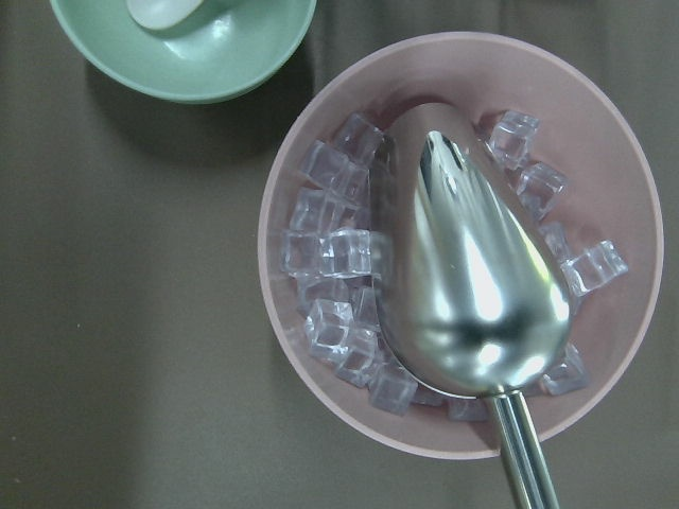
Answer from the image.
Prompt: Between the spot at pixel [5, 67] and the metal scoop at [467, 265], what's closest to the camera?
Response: That's the metal scoop at [467, 265].

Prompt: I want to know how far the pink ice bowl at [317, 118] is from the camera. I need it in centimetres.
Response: It's roughly 23.1 cm from the lens.

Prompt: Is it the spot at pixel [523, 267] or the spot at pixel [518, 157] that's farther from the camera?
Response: The spot at pixel [518, 157] is further.

